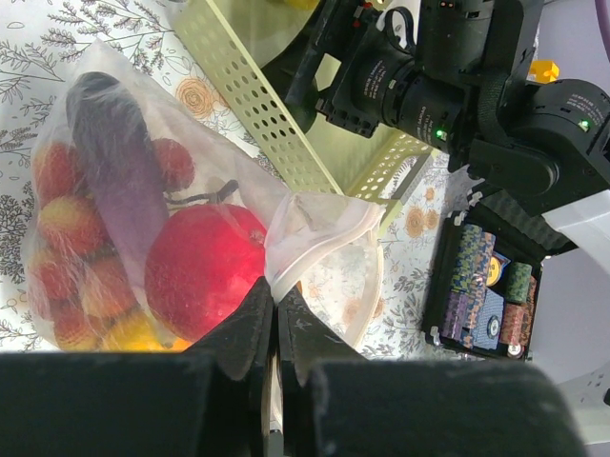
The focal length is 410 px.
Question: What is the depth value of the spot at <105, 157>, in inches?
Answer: Approximately 9.0 inches.

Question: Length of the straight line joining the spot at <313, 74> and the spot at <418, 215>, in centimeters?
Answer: My estimate is 33.4 centimeters.

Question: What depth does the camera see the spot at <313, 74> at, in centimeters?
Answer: About 35.2 centimeters from the camera.

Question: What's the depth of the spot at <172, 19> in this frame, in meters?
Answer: That's 0.376 meters.

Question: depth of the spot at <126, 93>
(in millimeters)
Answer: Its depth is about 250 millimeters.

